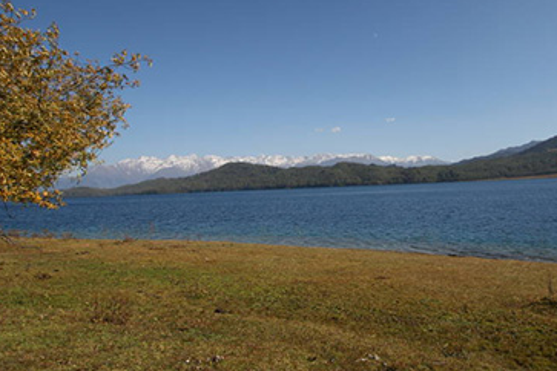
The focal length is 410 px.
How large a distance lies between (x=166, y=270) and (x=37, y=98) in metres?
12.3

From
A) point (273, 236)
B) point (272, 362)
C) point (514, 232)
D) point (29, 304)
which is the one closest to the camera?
point (272, 362)

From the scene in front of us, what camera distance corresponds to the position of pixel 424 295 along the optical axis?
1794cm

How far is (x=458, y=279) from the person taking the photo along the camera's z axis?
21.1 metres

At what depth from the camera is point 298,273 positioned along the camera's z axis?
23.1m

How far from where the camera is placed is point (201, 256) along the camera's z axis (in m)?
29.2

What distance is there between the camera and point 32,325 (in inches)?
526

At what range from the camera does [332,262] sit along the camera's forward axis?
2759 cm

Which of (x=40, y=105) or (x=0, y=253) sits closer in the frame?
(x=40, y=105)

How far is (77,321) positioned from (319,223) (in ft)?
193

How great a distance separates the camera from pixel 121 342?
473 inches

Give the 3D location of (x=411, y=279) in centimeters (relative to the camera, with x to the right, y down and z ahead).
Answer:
(725, 507, 2136)

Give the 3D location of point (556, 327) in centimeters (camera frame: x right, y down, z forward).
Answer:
(975, 499, 1329)

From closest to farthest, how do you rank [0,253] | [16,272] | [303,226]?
1. [16,272]
2. [0,253]
3. [303,226]

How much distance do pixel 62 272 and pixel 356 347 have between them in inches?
645

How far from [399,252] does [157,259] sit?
826 inches

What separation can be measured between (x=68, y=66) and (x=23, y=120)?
3.40m

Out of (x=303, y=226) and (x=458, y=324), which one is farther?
(x=303, y=226)

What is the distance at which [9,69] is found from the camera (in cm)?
1280

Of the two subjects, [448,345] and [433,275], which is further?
[433,275]

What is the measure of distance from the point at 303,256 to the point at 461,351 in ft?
63.4

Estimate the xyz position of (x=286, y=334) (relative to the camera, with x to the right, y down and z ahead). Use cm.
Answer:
(35, 469, 1306)

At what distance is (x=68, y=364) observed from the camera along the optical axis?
1036cm
